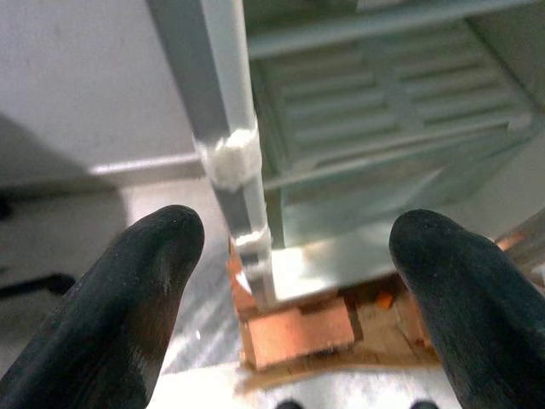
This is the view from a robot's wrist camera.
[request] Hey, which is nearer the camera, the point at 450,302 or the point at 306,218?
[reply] the point at 450,302
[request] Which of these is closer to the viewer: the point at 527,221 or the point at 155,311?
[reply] the point at 155,311
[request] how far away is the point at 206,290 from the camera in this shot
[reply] 76.3 cm
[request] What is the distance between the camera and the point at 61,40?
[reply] 54.5 cm
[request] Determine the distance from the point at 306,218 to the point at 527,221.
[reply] 33.2 cm
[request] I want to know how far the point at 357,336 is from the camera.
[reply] 68.3 cm
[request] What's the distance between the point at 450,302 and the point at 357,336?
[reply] 66.5 cm
